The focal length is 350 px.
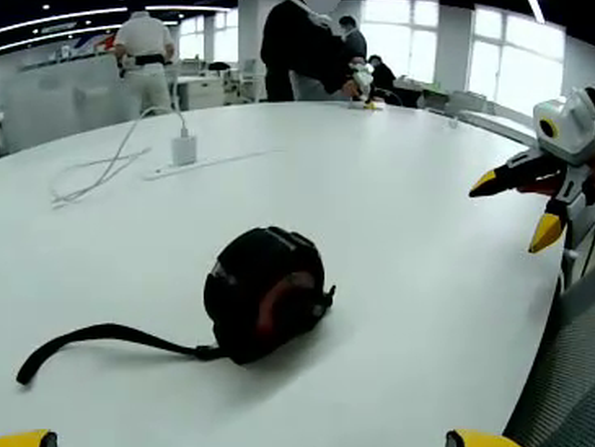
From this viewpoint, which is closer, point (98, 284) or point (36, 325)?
point (36, 325)

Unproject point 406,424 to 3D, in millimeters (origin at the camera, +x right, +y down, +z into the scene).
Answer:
(76, 130, 193)

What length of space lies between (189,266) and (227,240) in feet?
0.21

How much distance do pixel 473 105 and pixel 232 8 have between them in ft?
15.59

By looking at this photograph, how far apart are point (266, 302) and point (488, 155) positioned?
1.12 meters

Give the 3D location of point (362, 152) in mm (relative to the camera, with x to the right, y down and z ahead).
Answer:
(153, -168, 789)

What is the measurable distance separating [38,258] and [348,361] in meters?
0.36

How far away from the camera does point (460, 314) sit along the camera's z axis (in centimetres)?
30.2

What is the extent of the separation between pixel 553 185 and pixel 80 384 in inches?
20.67

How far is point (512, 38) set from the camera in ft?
12.98

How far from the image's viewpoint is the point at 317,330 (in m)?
0.27

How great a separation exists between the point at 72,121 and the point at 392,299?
45.52 inches

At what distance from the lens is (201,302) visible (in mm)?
286

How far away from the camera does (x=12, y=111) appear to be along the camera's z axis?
2.676 feet

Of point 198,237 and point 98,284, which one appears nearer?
point 98,284

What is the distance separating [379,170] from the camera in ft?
2.22

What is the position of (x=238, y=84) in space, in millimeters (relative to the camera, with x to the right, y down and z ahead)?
(-831, -2132, 4885)

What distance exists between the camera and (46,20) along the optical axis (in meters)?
4.05

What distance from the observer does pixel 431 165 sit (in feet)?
2.54

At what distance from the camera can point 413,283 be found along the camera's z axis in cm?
34.0

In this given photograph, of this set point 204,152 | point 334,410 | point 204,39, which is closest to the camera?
point 334,410

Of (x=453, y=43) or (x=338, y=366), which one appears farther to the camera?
(x=453, y=43)

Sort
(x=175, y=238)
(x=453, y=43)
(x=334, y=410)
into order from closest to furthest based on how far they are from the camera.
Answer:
(x=334, y=410) < (x=175, y=238) < (x=453, y=43)
